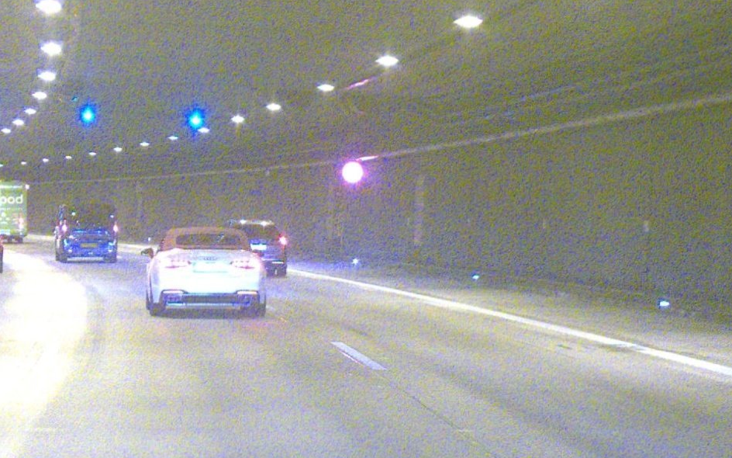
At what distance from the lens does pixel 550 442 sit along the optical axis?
18.6 metres

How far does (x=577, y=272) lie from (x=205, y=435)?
4070 centimetres

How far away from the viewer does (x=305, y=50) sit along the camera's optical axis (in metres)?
55.6

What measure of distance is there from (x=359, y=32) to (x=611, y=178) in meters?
8.99

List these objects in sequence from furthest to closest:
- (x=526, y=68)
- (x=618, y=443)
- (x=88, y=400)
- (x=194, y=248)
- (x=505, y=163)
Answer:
(x=505, y=163) → (x=526, y=68) → (x=194, y=248) → (x=88, y=400) → (x=618, y=443)

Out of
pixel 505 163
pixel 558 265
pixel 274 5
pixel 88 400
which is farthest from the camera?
pixel 505 163

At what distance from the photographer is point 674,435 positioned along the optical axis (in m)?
19.6

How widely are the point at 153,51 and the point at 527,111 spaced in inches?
407

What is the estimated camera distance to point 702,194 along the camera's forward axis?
157 ft

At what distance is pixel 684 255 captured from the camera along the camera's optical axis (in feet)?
162

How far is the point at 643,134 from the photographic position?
53102mm

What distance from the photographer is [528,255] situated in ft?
215

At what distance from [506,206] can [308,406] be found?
154ft

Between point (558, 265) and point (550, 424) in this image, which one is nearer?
point (550, 424)

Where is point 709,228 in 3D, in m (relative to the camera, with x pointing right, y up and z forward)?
(6.06, 0.01, 47.14)

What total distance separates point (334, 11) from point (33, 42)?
13374 mm

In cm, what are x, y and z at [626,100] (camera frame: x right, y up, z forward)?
(516, 253, 5281)

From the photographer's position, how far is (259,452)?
57.9 ft

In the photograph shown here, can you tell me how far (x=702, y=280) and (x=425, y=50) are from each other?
28.0 feet

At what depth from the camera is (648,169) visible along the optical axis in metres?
52.5

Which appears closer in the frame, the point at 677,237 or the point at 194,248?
the point at 194,248

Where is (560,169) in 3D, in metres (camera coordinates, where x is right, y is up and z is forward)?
(4.50, 1.36, 61.94)

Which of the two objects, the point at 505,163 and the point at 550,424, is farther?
the point at 505,163
